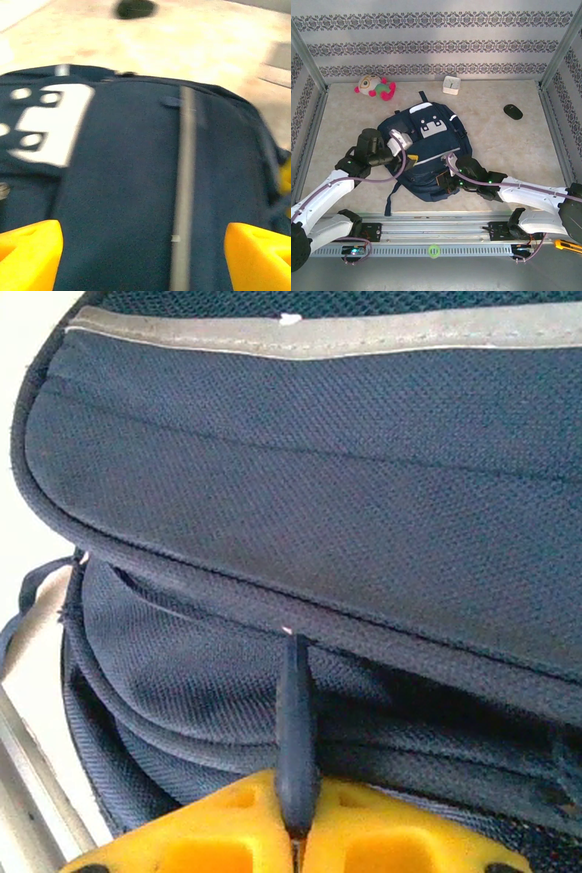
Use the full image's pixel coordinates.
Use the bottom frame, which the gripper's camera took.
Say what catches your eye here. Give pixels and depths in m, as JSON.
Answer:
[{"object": "bag", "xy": [435, 491], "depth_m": 0.091}]

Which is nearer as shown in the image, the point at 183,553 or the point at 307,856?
the point at 307,856

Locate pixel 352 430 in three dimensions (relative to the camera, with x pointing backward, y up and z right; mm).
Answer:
(-100, 26, 11)

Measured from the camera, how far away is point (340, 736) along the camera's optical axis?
94 millimetres

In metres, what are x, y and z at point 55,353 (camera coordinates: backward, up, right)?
(-0.138, 0.055, -0.057)

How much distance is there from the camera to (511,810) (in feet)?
0.27

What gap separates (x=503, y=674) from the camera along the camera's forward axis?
77 millimetres

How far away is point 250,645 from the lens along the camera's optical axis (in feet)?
0.35

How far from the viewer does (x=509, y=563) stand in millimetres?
83

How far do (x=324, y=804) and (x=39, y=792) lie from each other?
21.1cm

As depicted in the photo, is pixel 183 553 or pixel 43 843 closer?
pixel 183 553

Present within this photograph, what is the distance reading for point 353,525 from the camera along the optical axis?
94mm

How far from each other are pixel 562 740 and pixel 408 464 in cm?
4.8

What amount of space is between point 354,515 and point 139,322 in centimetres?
7.6

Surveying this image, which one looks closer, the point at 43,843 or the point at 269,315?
the point at 269,315

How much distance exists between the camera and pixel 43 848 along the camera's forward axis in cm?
23.6

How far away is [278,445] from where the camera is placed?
106 mm

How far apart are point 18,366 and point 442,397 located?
0.36 metres
